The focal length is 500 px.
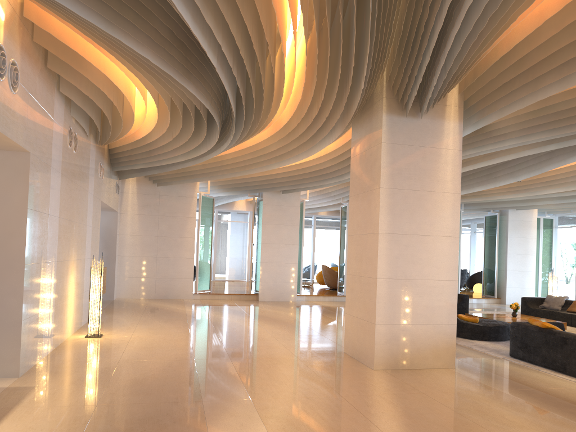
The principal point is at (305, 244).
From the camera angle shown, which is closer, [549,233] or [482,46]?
[482,46]

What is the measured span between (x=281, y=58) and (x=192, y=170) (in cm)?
661

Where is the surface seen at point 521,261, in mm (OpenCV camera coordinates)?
(8069, 614, 18597)

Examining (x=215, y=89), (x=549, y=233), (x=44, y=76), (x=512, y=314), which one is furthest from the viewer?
(x=549, y=233)

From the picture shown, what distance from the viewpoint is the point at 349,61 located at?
6359mm

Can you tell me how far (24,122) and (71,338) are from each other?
4.07 meters

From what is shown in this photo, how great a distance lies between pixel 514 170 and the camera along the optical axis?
37.9 ft

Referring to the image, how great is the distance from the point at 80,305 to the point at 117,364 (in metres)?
3.27

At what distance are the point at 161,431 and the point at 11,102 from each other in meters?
3.61

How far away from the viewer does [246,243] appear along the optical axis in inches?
933

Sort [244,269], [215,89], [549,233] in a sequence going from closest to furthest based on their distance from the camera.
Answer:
[215,89], [549,233], [244,269]

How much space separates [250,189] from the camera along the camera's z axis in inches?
647

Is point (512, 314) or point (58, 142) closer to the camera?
point (58, 142)

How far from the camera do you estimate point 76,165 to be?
840 cm

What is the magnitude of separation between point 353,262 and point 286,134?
3240 millimetres

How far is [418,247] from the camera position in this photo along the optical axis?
6.99 m

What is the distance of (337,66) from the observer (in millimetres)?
6534

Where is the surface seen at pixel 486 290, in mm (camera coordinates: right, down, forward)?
(7023, 1769, 19295)

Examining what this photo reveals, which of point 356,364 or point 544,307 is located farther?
point 544,307

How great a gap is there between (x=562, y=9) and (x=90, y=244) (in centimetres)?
897

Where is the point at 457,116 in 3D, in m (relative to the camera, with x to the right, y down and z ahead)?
(2.18, -1.84, 7.18)

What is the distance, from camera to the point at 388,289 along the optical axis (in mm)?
6874

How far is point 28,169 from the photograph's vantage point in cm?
578
